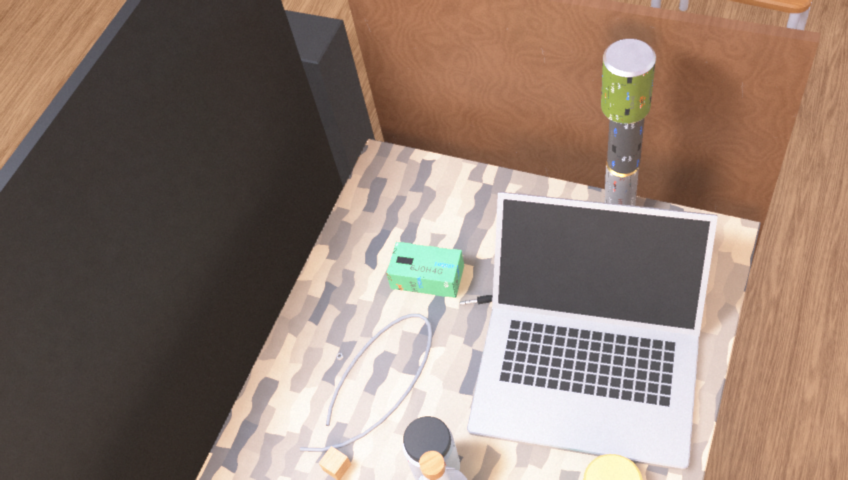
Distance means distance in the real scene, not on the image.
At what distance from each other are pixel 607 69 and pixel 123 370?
2.748 ft

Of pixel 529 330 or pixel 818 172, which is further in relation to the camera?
pixel 818 172

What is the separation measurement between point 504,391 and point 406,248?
0.986ft

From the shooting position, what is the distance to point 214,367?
1.66 m

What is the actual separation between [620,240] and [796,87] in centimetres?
34.8

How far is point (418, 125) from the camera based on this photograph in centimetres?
183.6

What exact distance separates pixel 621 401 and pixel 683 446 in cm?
11.2

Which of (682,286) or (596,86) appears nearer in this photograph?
(682,286)

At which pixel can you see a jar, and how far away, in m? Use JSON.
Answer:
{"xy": [427, 440], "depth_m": 1.326}

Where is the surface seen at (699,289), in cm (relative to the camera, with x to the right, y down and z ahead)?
(42.7, 7.7, 144.9)

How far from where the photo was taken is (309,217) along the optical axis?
1892 millimetres

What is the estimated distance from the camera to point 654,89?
152.3cm

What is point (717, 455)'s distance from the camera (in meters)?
2.31

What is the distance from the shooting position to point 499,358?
59.14 inches

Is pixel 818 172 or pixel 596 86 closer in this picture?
pixel 596 86

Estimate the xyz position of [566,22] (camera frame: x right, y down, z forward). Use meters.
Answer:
(0.224, -0.343, 1.472)

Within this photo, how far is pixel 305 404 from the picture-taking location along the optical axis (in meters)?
1.51

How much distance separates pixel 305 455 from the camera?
1465mm
